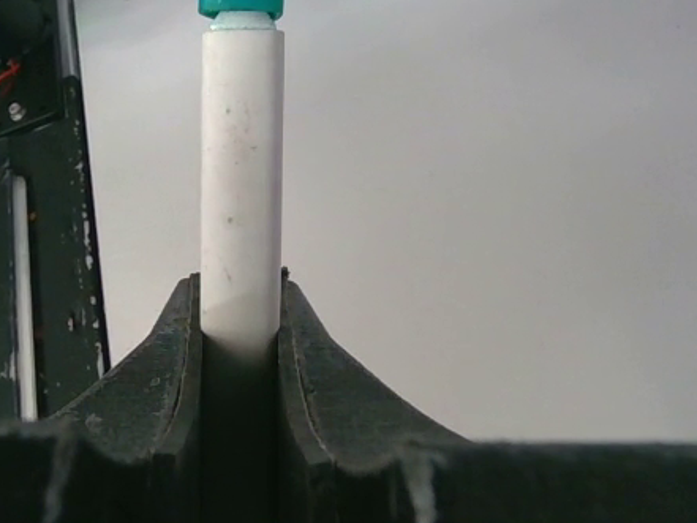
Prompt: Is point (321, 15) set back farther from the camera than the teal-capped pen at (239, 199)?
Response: Yes

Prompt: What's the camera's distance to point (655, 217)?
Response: 40.9 cm

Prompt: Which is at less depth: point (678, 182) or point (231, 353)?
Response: Point (231, 353)

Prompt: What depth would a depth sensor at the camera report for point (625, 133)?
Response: 43.1 cm

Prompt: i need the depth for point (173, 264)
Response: 44.6 cm

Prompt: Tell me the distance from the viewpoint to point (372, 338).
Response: 40.6 cm

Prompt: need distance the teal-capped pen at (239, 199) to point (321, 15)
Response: 44.6 cm

